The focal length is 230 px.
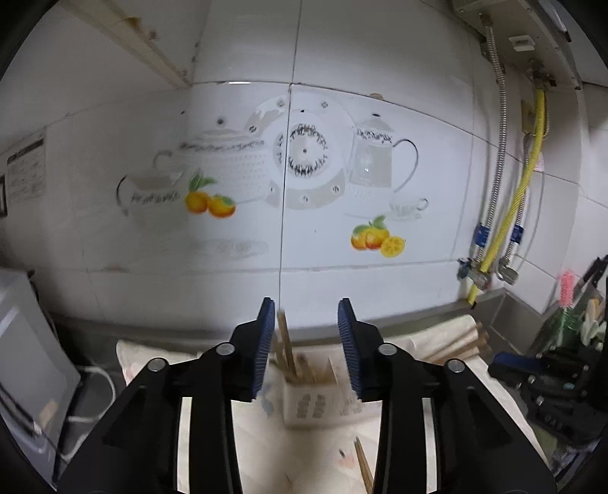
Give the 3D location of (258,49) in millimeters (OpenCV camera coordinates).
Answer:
(-58, -242, 209)

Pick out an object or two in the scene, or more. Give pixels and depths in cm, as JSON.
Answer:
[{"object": "chopsticks", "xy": [286, 348], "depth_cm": 20.6}]

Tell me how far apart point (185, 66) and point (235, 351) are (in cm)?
27.3

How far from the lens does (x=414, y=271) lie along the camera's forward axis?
390 mm

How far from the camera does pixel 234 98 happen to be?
0.756ft

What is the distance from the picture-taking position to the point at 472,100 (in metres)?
0.287

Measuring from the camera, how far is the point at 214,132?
0.792 feet

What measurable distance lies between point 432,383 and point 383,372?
19 millimetres

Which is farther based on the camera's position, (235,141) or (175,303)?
(175,303)

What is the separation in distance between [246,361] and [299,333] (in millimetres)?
307

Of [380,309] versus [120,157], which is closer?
[120,157]

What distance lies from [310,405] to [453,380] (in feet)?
0.861

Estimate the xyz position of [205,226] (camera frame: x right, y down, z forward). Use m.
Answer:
(-0.131, -0.024, 0.282)

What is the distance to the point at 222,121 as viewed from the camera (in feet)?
0.782

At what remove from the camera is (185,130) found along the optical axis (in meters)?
0.231

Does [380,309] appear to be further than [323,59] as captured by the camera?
Yes

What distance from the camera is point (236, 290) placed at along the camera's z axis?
327 mm

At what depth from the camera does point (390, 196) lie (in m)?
0.323
